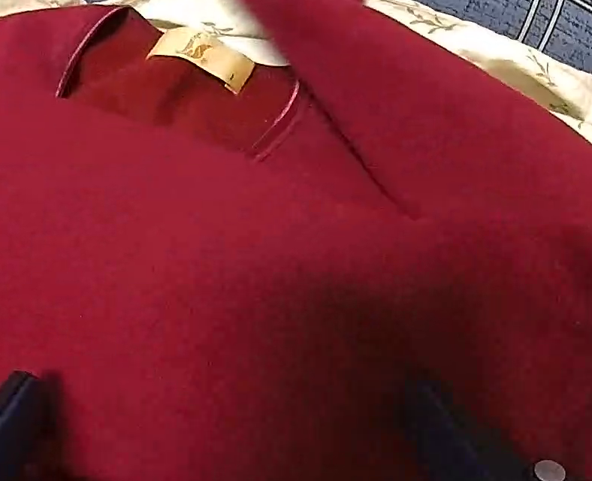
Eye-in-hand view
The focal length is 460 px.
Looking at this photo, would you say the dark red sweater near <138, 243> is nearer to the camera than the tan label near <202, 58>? Yep
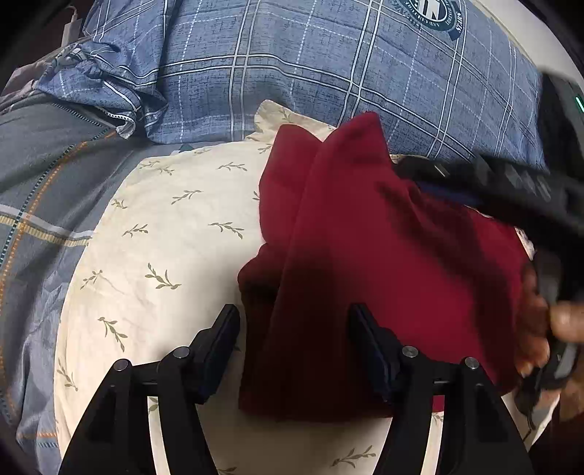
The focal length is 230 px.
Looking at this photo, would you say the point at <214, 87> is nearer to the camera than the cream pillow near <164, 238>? Nope
